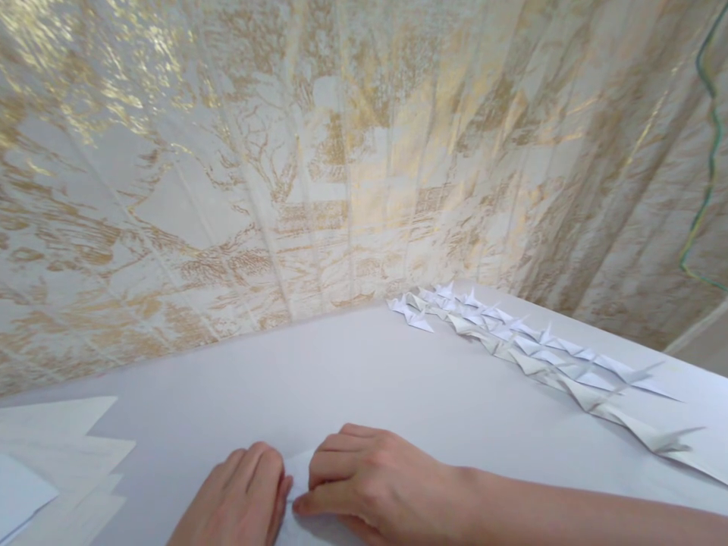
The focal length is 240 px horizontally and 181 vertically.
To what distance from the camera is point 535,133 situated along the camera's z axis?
1.688 feet

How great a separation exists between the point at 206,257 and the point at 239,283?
70 mm

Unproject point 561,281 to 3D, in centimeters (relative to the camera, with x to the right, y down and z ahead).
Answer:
(73.6, 4.3, 90.2)

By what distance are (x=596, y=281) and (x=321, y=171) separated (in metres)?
0.98

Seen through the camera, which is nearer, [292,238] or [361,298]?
[292,238]

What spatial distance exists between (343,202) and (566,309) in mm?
1026

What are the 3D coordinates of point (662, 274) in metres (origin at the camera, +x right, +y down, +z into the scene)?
(0.860, 0.006, 0.702)

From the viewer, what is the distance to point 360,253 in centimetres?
44.0

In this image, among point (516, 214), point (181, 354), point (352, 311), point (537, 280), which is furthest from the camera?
point (537, 280)

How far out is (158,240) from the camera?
28.5 cm

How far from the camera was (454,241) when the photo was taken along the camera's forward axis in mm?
576

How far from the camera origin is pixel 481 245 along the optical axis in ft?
2.10

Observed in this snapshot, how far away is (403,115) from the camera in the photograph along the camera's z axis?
0.33 meters

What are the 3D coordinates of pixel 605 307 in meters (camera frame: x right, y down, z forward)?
(0.813, 0.153, 0.815)

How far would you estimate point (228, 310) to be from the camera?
387mm

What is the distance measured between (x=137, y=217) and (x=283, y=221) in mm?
157

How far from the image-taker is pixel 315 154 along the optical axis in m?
0.31

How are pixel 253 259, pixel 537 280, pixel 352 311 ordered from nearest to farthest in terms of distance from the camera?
pixel 253 259, pixel 352 311, pixel 537 280

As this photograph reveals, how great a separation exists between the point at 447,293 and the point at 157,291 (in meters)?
0.55

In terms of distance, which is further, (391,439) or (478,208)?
(478,208)

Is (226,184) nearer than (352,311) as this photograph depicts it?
Yes

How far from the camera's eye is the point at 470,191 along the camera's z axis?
0.50 meters

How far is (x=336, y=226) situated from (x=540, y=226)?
60.3 centimetres
